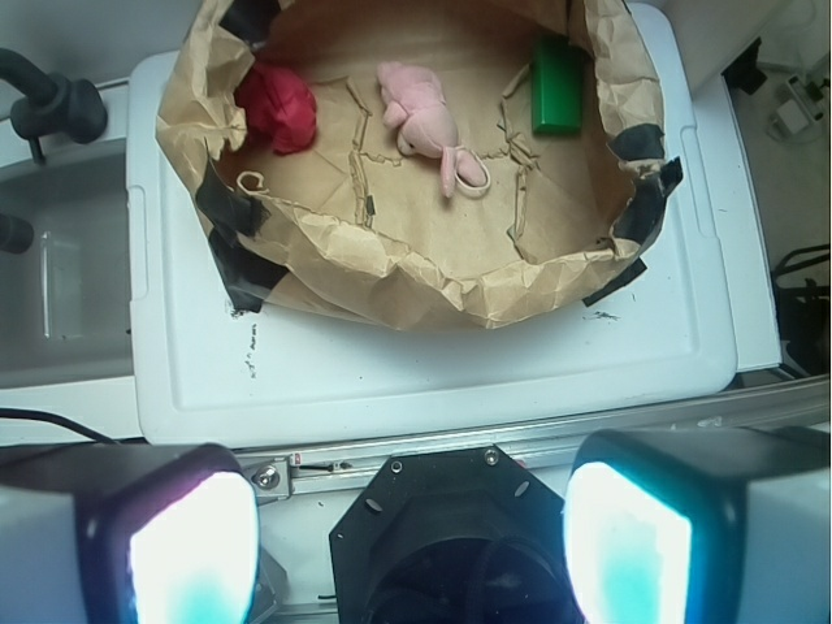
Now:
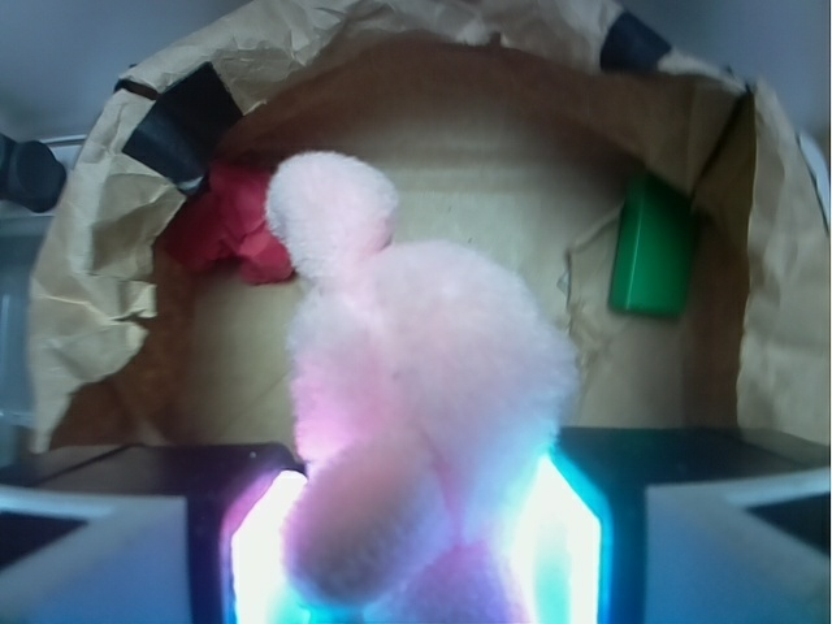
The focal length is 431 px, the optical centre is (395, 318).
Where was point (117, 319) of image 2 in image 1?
[225, 127]
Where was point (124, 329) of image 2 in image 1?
[231, 131]
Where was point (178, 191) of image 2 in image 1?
[250, 53]
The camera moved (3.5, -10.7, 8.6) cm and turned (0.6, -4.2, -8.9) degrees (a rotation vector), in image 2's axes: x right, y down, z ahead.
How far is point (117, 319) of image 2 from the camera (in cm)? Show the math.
Match in image 1: (225, 127)
Lens distortion: too large to triangulate
Depth by eye ≈ 13.3 cm
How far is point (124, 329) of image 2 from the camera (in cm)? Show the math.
Match in image 1: (231, 131)
Lens distortion: too large to triangulate
Depth by eye ≈ 13.3 cm
